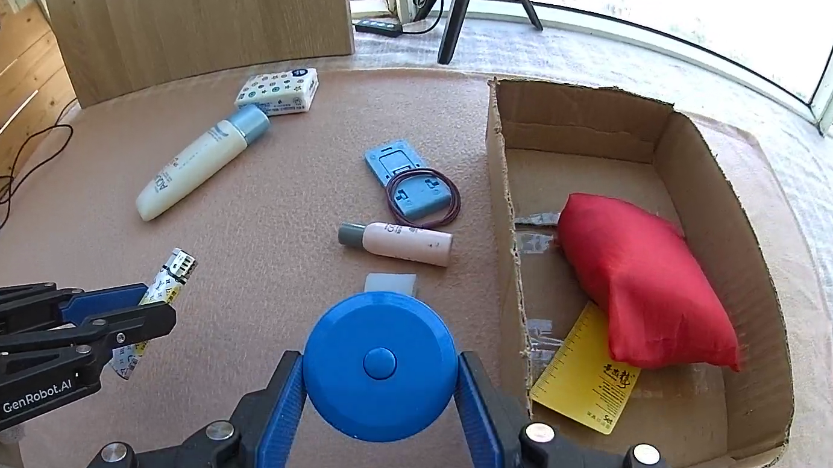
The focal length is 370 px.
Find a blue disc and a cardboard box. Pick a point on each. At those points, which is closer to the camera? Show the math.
Blue disc: at (381, 356), depth ≈ 10.4 cm
Cardboard box: at (542, 124), depth ≈ 24.9 cm
Compare the depths: 10.4 < 24.9
Closer: blue disc
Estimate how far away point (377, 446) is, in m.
0.174
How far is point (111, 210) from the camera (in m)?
0.303
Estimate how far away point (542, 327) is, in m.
0.193
